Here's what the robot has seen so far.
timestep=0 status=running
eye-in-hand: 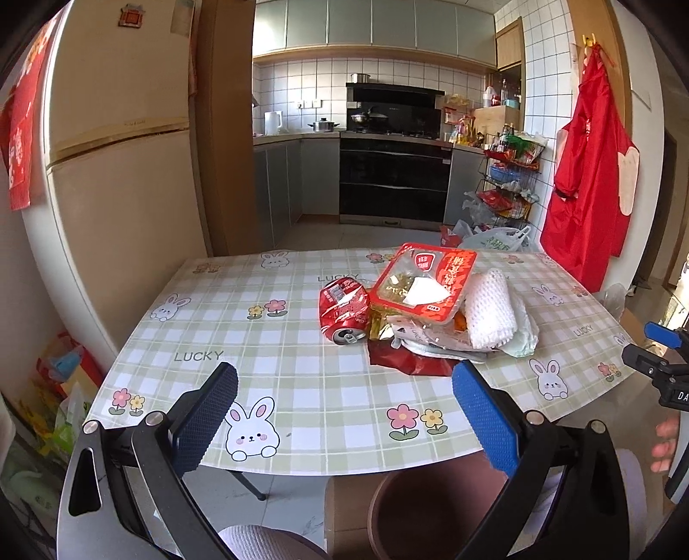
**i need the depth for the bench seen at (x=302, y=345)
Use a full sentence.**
In camera coordinates, the bench seen at (x=302, y=345) has a depth of 16.7 in.

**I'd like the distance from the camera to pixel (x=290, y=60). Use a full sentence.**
The z-distance from the camera to pixel (x=290, y=60) is 75.3 in.

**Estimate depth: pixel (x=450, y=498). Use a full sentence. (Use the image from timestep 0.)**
The estimated depth of pixel (x=450, y=498) from the camera is 15.9 in.

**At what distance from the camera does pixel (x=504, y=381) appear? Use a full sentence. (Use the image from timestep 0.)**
Looking through the camera, pixel (x=504, y=381) is about 13.6 in away.

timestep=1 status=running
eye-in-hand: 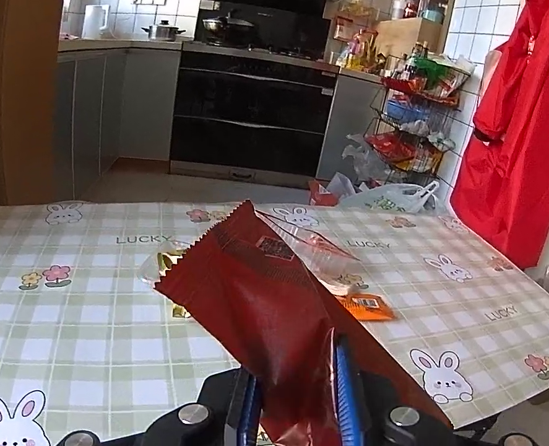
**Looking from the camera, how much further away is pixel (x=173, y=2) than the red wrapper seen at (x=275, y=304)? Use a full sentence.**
Pixel (x=173, y=2) is more remote from the camera than the red wrapper seen at (x=275, y=304) by 86.5 in.

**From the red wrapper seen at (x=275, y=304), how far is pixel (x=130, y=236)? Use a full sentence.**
A string stretched from the red wrapper seen at (x=275, y=304) to pixel (x=130, y=236) would measure 21.8 in.

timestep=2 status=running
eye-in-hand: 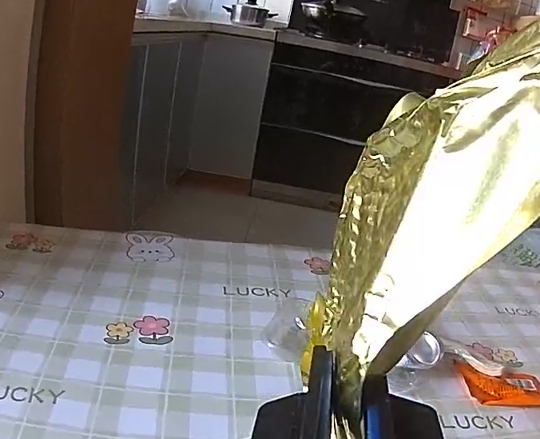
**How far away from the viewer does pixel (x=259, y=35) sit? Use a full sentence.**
Pixel (x=259, y=35) sits 83.4 in from the camera.

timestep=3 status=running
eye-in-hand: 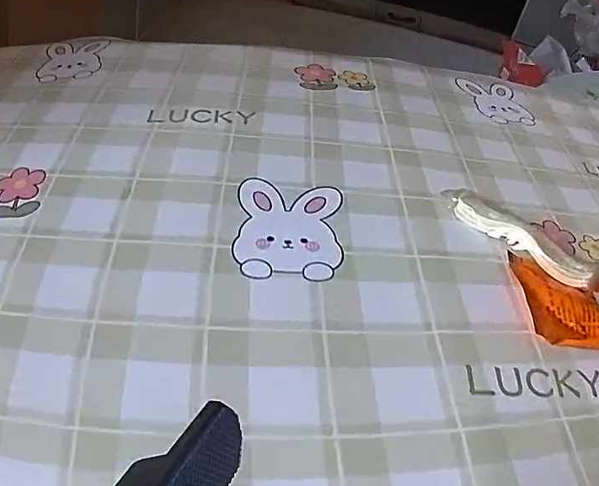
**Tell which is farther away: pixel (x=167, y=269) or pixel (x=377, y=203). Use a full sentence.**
Comparing pixel (x=167, y=269) with pixel (x=377, y=203), the object at greater depth is pixel (x=377, y=203).

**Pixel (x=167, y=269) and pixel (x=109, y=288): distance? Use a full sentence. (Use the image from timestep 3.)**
A string stretched from pixel (x=167, y=269) to pixel (x=109, y=288) would measure 1.5 in.

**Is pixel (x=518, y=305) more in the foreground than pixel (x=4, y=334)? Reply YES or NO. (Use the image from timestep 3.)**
NO.

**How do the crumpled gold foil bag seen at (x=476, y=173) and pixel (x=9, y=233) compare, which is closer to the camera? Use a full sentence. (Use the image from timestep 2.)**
Of the two, the crumpled gold foil bag seen at (x=476, y=173) and pixel (x=9, y=233), the one nearest the camera is the crumpled gold foil bag seen at (x=476, y=173).

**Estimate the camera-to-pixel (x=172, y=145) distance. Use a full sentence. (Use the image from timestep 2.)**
The estimated depth of pixel (x=172, y=145) from the camera is 79.5 in.

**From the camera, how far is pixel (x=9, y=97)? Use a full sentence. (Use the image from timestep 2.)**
Pixel (x=9, y=97) has a depth from the camera of 29.0 in.

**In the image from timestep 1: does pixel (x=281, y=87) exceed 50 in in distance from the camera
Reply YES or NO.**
YES.

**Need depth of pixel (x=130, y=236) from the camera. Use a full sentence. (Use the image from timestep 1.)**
The depth of pixel (x=130, y=236) is 23.7 in.

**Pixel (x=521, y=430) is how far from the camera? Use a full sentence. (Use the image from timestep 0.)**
Relative to the camera, pixel (x=521, y=430) sits at a depth of 2.4 in.

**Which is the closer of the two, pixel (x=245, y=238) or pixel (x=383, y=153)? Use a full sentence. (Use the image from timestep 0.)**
For pixel (x=245, y=238) versus pixel (x=383, y=153), closer to the camera is pixel (x=245, y=238).

